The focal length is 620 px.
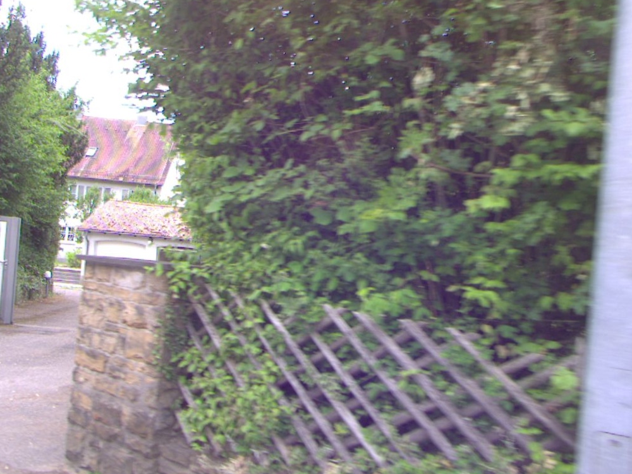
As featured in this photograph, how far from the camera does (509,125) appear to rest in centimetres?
263

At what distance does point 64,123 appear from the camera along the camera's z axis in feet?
49.1

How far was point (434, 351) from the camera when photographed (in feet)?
8.24

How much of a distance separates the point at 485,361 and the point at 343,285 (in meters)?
0.94

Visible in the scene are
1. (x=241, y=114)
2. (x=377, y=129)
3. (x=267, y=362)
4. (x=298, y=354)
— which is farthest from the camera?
(x=241, y=114)

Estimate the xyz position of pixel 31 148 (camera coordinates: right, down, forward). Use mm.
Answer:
(-5967, -1761, 13484)

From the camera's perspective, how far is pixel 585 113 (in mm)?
2409

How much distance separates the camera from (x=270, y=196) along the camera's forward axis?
3.29 metres

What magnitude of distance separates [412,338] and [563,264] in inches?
30.4

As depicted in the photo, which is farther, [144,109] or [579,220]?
[144,109]

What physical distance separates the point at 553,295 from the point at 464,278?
0.40 meters

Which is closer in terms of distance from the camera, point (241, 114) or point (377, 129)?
point (377, 129)

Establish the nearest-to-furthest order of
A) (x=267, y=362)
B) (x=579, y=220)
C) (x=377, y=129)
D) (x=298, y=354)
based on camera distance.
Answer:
(x=579, y=220) → (x=298, y=354) → (x=377, y=129) → (x=267, y=362)

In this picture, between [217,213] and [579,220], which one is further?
[217,213]

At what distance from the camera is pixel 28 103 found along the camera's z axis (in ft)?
44.4

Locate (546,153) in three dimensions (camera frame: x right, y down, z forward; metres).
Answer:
(0.90, -0.31, 2.43)

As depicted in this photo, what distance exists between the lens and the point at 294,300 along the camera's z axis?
3123mm

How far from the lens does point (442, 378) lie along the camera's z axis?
269 centimetres

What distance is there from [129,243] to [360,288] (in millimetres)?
29178

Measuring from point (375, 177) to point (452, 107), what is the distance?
686mm

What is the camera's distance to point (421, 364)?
257 cm

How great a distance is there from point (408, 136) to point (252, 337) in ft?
4.15

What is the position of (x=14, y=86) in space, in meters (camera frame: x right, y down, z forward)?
(-5.64, -2.67, 12.07)
